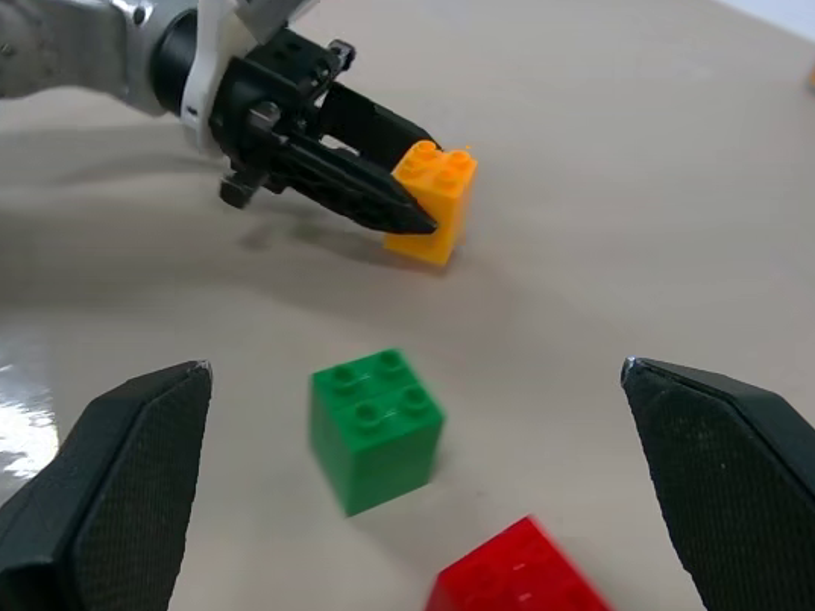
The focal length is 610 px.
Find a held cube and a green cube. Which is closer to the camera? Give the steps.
Held cube: at (430, 200), depth ≈ 25.7 cm
Green cube: at (372, 426), depth ≈ 16.2 cm
Comparison: 16.2 < 25.7
Closer: green cube
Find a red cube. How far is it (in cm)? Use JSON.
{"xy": [518, 602], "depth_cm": 13.0}
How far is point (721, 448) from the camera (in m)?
0.076
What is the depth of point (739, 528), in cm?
7.2
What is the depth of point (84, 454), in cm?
6.6
